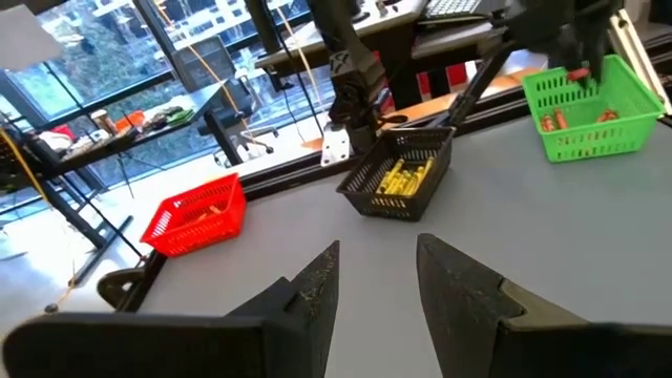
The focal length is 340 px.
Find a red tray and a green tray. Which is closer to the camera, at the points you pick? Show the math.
Red tray: at (187, 226), depth ≈ 50.9 cm
Green tray: at (591, 140), depth ≈ 38.1 cm
Depths: 38.1 < 50.9
Answer: green tray
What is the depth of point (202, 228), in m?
0.51
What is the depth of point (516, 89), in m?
0.56
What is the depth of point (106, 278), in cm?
50.1
